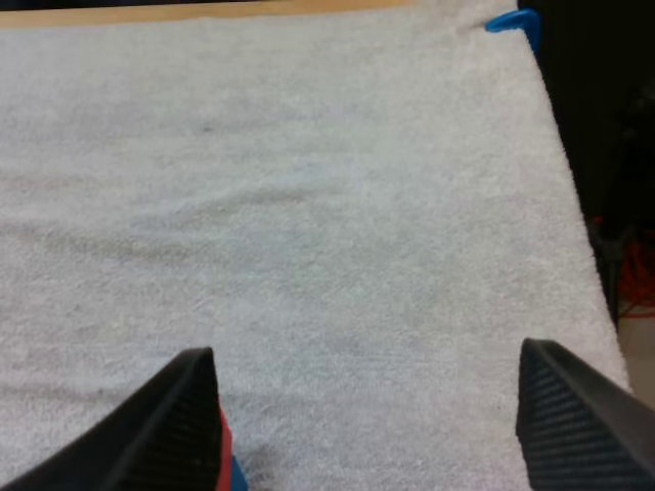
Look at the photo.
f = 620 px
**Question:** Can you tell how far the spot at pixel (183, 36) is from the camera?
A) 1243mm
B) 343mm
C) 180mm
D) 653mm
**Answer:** D

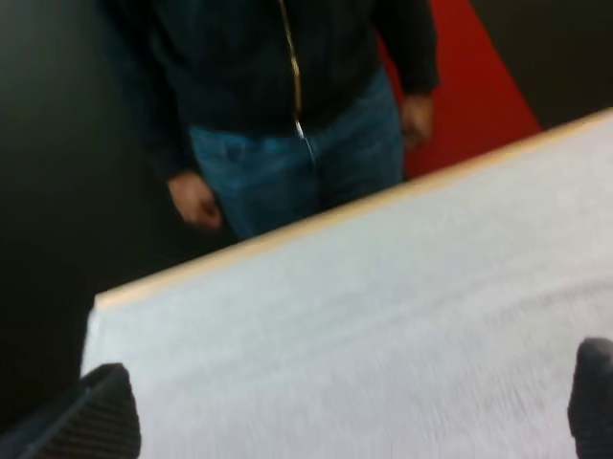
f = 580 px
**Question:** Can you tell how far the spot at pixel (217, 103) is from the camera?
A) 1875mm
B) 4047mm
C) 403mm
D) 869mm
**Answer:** D

